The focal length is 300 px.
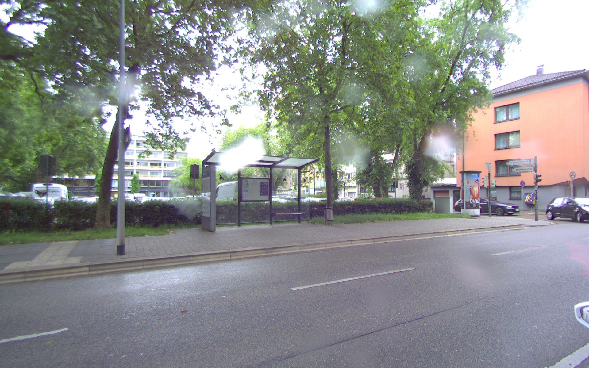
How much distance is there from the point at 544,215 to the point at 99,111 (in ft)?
103

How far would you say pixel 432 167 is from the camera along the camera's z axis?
20.6 meters

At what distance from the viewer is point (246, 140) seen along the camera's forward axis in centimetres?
4389

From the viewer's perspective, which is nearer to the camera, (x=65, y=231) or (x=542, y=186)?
(x=65, y=231)

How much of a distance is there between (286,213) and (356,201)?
4.83 metres

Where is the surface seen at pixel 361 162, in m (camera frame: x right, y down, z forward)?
(5.68, -2.02, 26.56)

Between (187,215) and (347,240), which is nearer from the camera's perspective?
(347,240)

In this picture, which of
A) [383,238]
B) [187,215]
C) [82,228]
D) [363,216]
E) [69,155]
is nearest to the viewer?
[383,238]

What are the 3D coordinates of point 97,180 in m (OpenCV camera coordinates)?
(-7.09, -0.20, 10.75)

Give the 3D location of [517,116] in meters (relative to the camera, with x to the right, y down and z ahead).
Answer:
(22.40, -6.77, 30.66)

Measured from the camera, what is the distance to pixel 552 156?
2828cm

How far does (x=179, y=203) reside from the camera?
13263mm

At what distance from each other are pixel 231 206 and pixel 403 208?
12.0m

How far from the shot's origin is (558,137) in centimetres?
2790

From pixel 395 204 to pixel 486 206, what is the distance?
8.68 metres

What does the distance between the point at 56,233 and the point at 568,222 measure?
76.2ft

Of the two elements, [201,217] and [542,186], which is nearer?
[201,217]

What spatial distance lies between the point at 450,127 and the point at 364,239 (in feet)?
36.8

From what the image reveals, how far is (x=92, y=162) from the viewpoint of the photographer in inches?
1996

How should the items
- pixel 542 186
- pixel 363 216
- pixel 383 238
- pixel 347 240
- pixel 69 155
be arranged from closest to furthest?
1. pixel 347 240
2. pixel 383 238
3. pixel 363 216
4. pixel 542 186
5. pixel 69 155

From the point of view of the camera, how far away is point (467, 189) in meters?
22.0

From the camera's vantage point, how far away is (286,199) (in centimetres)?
1656

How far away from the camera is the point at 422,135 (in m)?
20.3
